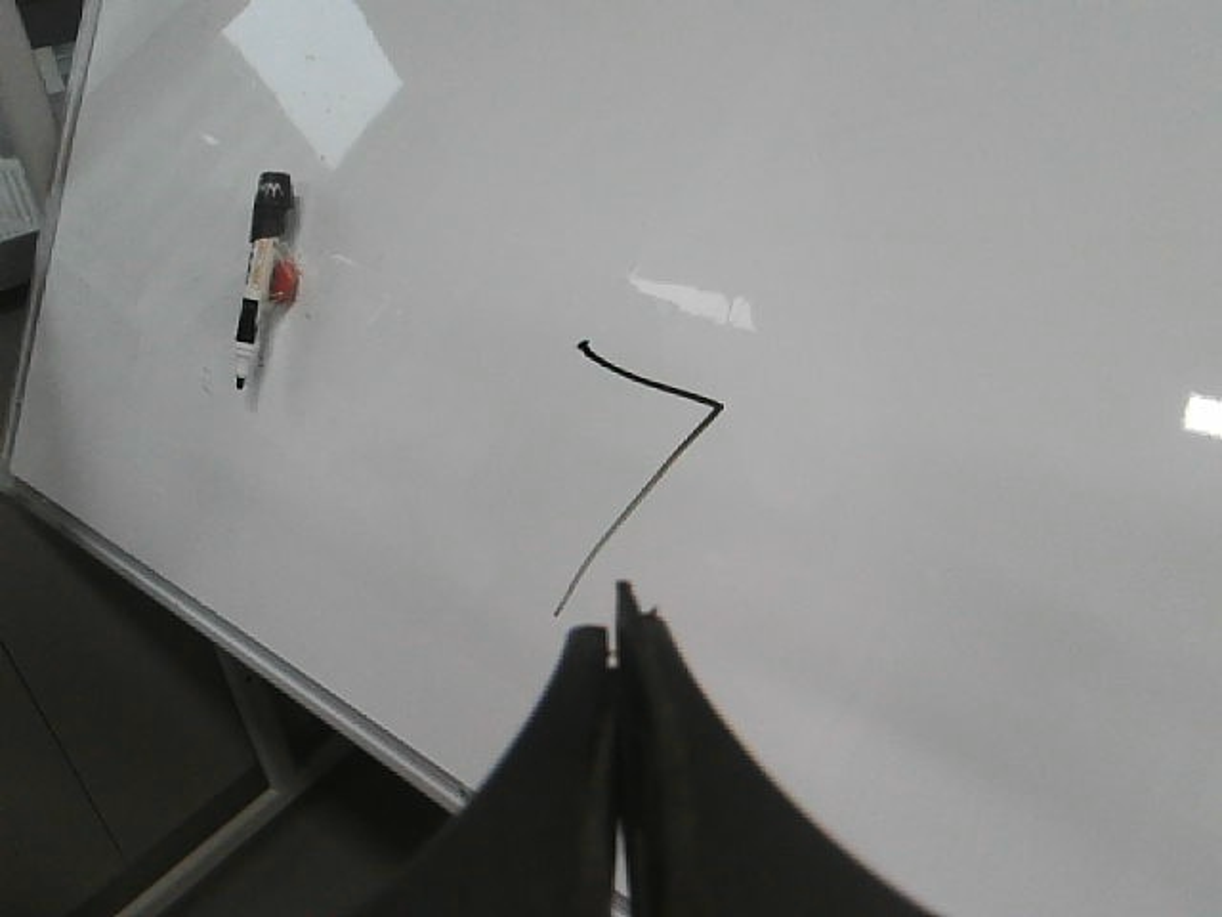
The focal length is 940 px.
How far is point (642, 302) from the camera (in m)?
0.470
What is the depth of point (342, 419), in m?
0.589
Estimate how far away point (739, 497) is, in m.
0.435
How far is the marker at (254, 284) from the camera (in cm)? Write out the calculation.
Physical size ≈ 13.1 cm
Opposite edges: (236, 368), (280, 173)
Size in the image = √((280 - 236)² + (368 - 173)²) = 200 px
Distance = focal length · physical size / size in the image = 940 · 13.1 / 200 = 61.6 cm
